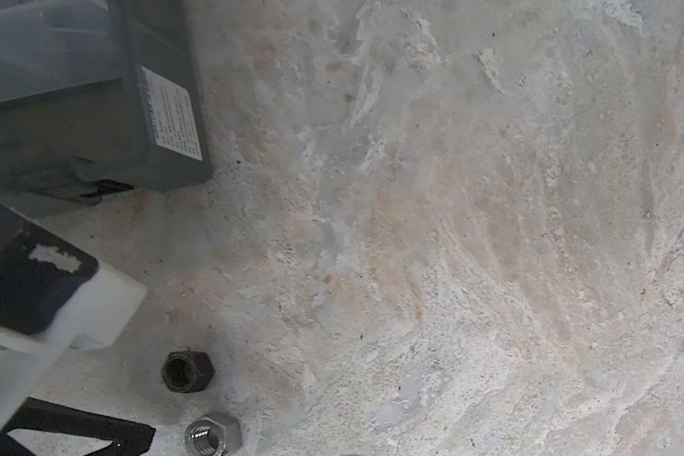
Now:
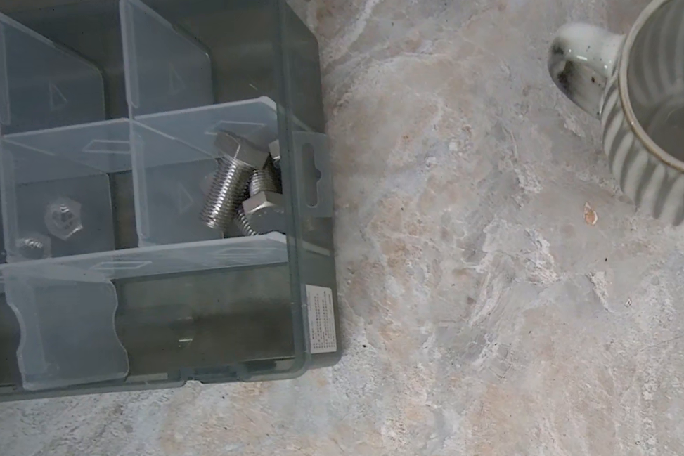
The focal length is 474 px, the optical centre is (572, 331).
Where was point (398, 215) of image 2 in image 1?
[259, 9]
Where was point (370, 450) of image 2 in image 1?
[258, 276]
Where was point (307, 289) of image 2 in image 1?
[146, 73]
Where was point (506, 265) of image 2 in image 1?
[384, 54]
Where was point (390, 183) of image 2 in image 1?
out of view
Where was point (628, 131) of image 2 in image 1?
out of view
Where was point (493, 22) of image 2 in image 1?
out of view
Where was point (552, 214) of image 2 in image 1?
out of view
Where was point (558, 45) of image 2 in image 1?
out of view
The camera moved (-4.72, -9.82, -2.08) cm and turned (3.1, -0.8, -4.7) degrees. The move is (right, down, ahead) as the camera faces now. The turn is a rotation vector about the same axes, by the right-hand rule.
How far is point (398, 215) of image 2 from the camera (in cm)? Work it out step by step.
Match in image 1: (259, 9)
Lens distortion: small, but non-square pixels can throw off triangulation
Depth ~ 29.3 cm
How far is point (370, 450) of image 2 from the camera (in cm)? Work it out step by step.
Match in image 1: (258, 276)
Lens distortion: small, but non-square pixels can throw off triangulation
Depth ~ 29.3 cm
